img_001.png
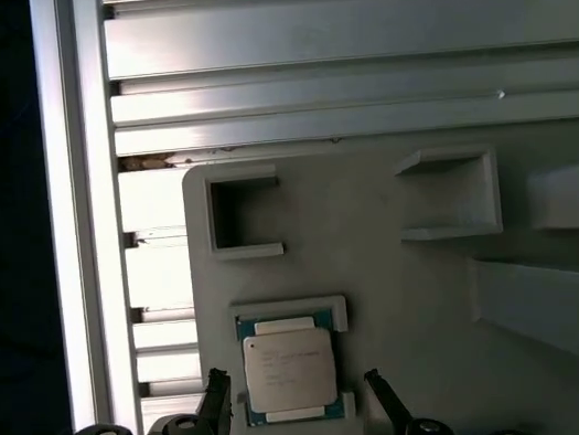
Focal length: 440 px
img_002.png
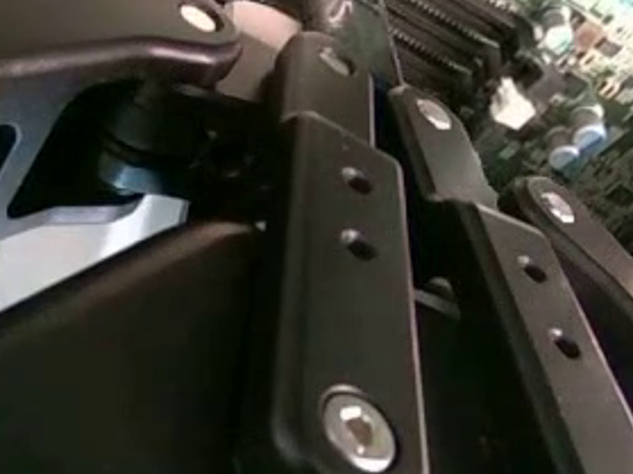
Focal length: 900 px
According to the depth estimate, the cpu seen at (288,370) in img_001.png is 205 millimetres from the camera.
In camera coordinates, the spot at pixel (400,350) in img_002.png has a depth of 81 millimetres.
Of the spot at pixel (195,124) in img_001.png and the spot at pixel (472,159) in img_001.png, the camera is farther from the spot at pixel (195,124) in img_001.png.
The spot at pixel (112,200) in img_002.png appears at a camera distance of 114 millimetres.
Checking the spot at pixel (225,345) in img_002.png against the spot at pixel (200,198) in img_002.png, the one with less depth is the spot at pixel (225,345) in img_002.png.
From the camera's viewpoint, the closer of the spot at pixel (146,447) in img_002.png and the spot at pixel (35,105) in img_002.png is the spot at pixel (146,447) in img_002.png.
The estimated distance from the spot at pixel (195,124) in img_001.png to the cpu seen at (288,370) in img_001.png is 133 millimetres.
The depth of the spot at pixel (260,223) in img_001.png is 223 millimetres.
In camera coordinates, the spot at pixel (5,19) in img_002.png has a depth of 94 millimetres.
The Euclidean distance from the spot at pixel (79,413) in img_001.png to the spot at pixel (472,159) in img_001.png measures 231 millimetres.
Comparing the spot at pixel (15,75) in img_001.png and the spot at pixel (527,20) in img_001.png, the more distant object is the spot at pixel (15,75) in img_001.png.
